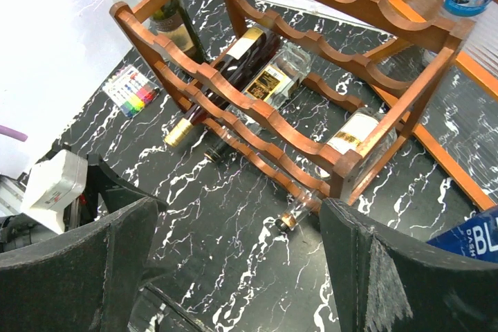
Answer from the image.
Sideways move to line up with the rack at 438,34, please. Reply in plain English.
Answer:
To be in line with the rack at 438,34, the fingertips should slide 22.2 centimeters to the right.
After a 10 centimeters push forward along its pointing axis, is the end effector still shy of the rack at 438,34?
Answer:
Yes
